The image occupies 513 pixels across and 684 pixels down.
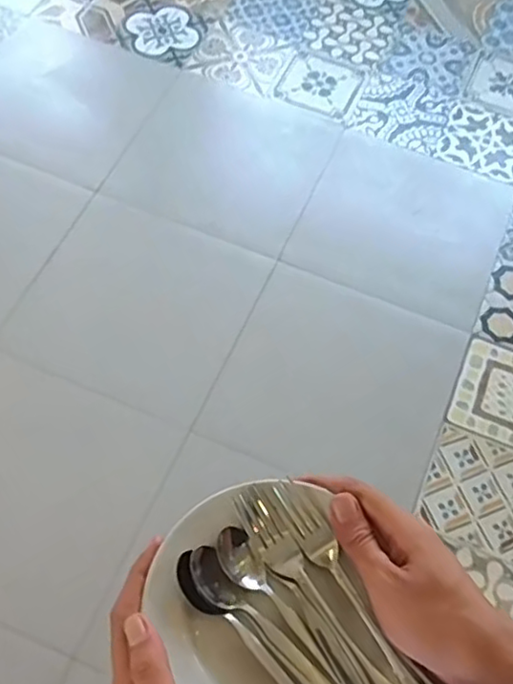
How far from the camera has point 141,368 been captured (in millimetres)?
1744

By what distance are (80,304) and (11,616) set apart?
835 millimetres

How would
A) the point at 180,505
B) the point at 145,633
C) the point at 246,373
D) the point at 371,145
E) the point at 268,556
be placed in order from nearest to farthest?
1. the point at 145,633
2. the point at 268,556
3. the point at 180,505
4. the point at 246,373
5. the point at 371,145

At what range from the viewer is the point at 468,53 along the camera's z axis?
8.317ft

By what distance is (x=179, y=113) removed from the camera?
2.295 meters

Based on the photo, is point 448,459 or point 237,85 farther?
point 237,85

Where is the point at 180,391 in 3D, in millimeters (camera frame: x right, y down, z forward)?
(-211, 141, 1762)

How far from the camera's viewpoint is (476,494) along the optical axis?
5.229ft

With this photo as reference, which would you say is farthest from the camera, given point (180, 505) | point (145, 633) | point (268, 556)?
point (180, 505)

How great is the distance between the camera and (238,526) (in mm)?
408

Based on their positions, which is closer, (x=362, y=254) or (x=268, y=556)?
(x=268, y=556)

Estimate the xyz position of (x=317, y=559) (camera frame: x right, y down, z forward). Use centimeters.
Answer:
(4.1, 14.4, 40.8)

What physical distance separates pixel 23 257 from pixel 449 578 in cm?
172.2

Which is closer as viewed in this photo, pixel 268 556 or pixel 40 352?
pixel 268 556

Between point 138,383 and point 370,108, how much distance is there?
131.3 centimetres

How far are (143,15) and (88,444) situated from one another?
1.704 meters

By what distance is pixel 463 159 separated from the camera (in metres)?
2.226

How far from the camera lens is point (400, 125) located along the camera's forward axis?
2299 millimetres

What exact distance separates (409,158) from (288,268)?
62.9cm

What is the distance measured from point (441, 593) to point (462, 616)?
17mm

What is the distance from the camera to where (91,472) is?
1.667 meters

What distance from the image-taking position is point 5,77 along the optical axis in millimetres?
2327

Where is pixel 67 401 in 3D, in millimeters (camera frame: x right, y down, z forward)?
(-502, 164, 1695)
